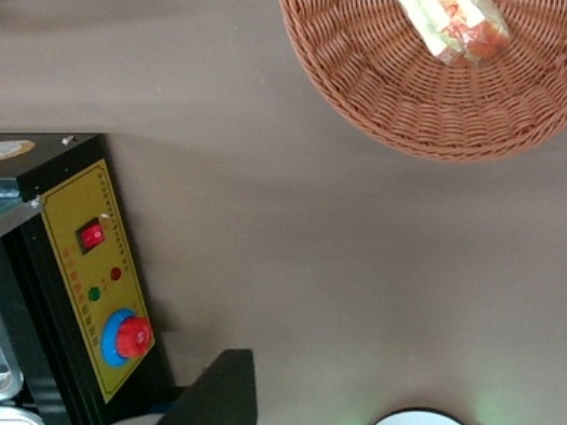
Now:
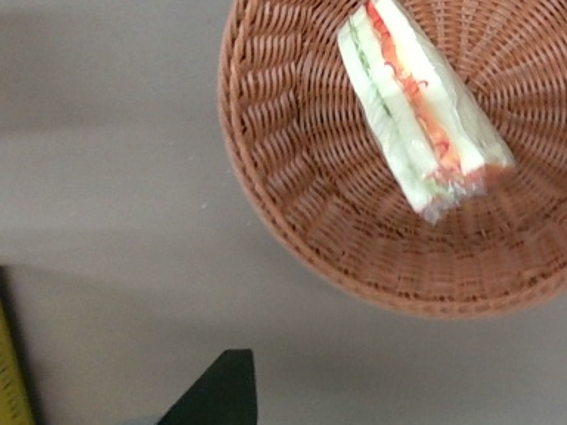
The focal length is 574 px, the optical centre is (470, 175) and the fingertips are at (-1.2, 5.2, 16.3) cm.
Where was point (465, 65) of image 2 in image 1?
out of view
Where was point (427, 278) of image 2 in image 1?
[442, 131]
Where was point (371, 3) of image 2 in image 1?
out of view
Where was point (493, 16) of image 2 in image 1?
out of view
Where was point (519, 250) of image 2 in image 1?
[514, 109]
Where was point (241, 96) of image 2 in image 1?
out of view
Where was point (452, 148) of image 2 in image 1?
[461, 8]
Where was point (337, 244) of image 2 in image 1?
[371, 104]
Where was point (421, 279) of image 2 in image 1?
[437, 132]
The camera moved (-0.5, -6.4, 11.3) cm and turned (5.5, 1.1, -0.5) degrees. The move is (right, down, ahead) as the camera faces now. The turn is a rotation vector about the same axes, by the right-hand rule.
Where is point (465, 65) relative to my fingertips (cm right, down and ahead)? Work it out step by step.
Same point in image 1: out of view, so can't triangulate
Depth by eye ≈ 38.7 cm
Right of the camera = (x - centre x) * depth / focal length = (465 - 470) * 38.7 / 574 = -0.3 cm
Down from the camera = (y - centre y) * depth / focal length = (65 - 175) * 38.7 / 574 = -7.4 cm
From the fingertips = (right, down, depth) - fingertips = (-0.3, -7.4, 38.7) - (-1.2, 5.2, 16.3) = (0.9, -12.6, 22.4) cm
If I closed now, would that point be between the fingertips? no
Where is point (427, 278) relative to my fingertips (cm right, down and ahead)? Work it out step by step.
Same point in image 1: (442, 131)
Lens distortion: small
With the camera's turn undone = (442, 131) rotated by (-5.5, -1.1, 0.5) degrees = (431, 186)
Parallax in y = 186 - 278 = -92 px
Pixels from centre = 186 - 175 = 11 px
Depth = (focal length * move down - pixels from centre * move ahead) / parallax = (574 * (-6.4) - 11 * 11.3) / (-92) = (-3673.6 - 124.3) / (-92) = -3797.9 / (-92) = 41.3 cm
Right of the camera = (x - centre x) * depth / focal length = (427 - 470) * 41.3 / 574 = -3.1 cm
Down from the camera = (y - centre y) * depth / focal length = (278 - 175) * 41.3 / 574 = 7.4 cm
From the fingertips = (right, down, depth) - fingertips = (-3.1, 7.4, 41.3) - (-1.2, 5.2, 16.3) = (-1.9, 2.2, 25.0) cm
If I closed now, would that point be between the fingertips? no
